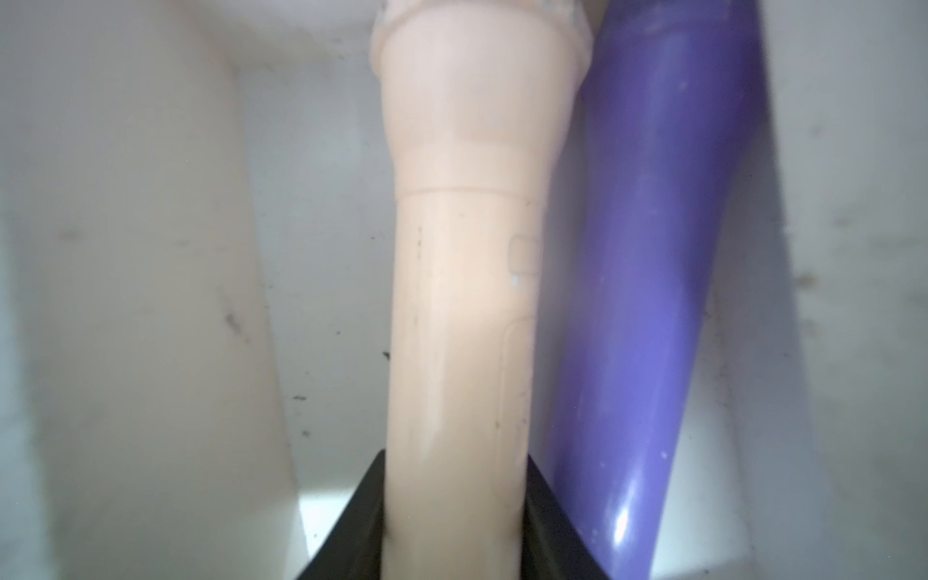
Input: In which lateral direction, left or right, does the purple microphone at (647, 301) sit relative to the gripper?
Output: right
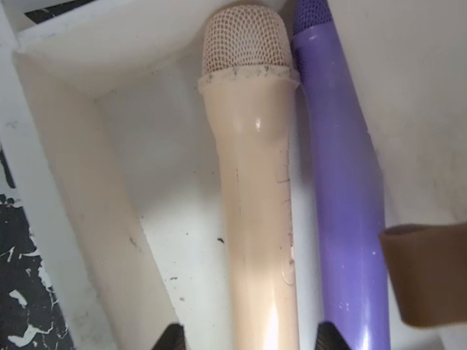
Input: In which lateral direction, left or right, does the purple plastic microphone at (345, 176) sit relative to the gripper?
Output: right
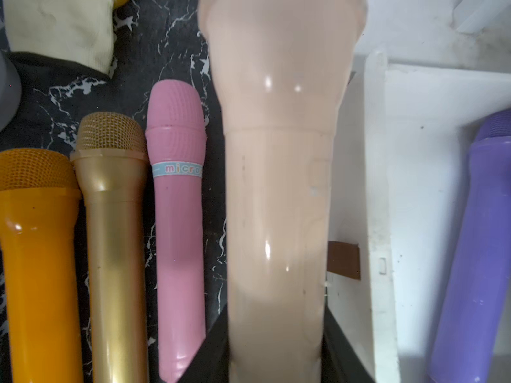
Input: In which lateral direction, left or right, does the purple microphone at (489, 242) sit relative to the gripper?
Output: right
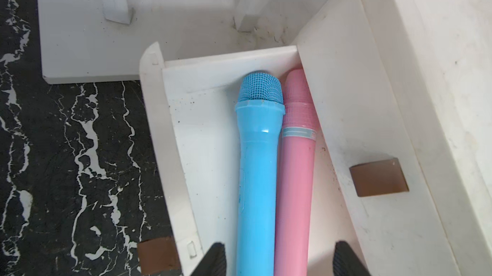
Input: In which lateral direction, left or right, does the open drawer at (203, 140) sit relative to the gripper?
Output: left
